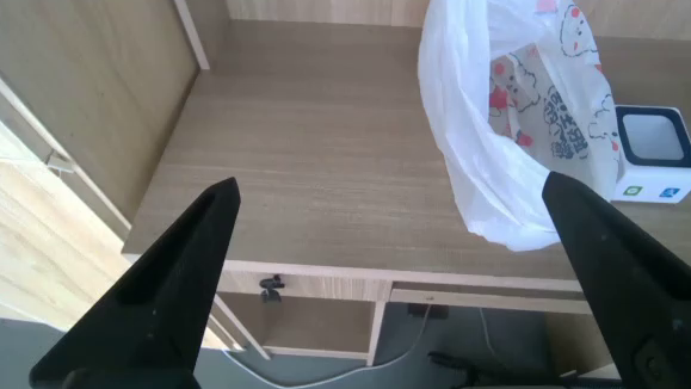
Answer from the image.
**Question:** So is the spot at column 435, row 81 further from the camera than 30 centimetres, would you say?
**Answer:** yep

**Question:** So is the spot at column 166, row 29 further from the camera than 96 centimetres, would you say?
**Answer:** nope

**Question:** So is the spot at column 303, row 247 further from the camera than 90 centimetres, would you say?
**Answer:** nope

